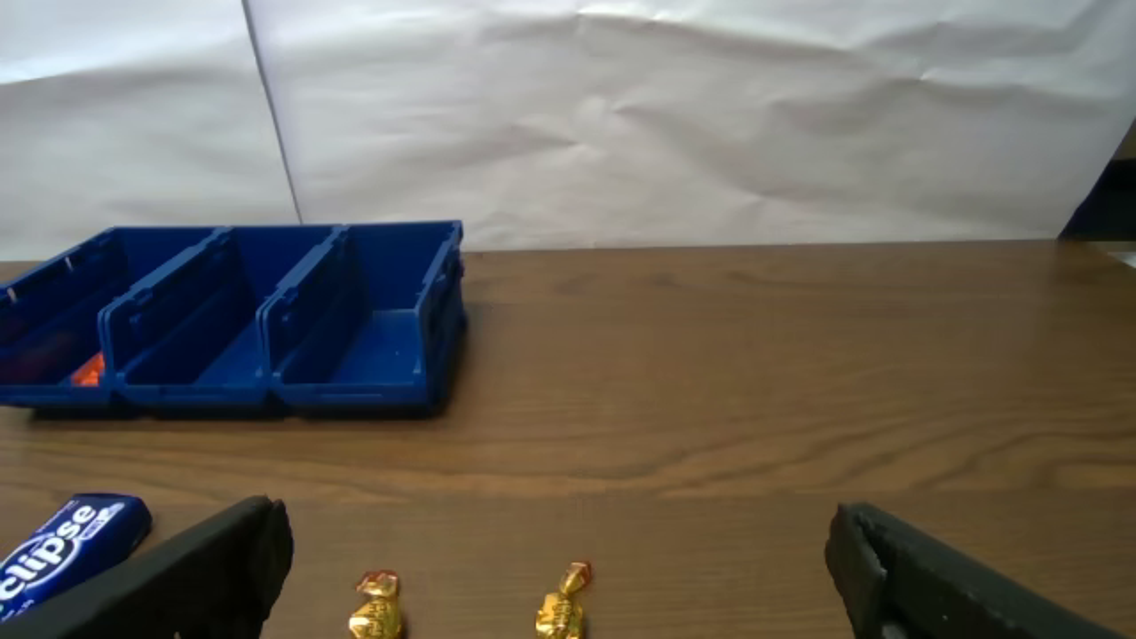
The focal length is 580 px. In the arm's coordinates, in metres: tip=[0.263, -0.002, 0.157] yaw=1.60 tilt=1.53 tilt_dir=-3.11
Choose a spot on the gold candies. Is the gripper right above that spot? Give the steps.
Gold candies: pixel (563, 602)
Going straight down, the gripper lands: below the picture
Error right in the picture ≈ -0.006 m
Error up in the picture ≈ 0.086 m
Picture right, in the arm's axes = (cos(yaw), sin(yaw)) = (cos(1.60), sin(1.60)) = (-0.029, 1.000)
Picture up, in the arm's axes = (-sin(yaw), cos(yaw)) = (-1.000, -0.029)
Move = error right × picture right + error up × picture up = -0.006 × (-0.029, 1.000) + 0.086 × (-1.000, -0.029) = (-0.086, -0.008) m
New position = tip + move = (0.263, -0.002) + (-0.086, -0.008) = (0.177, -0.010) m
Length of the move = √((-0.086)² + (-0.008)²) = 0.086 m
Lined up (within 0.02 m)? 0.086 ≥ 0.02, so no
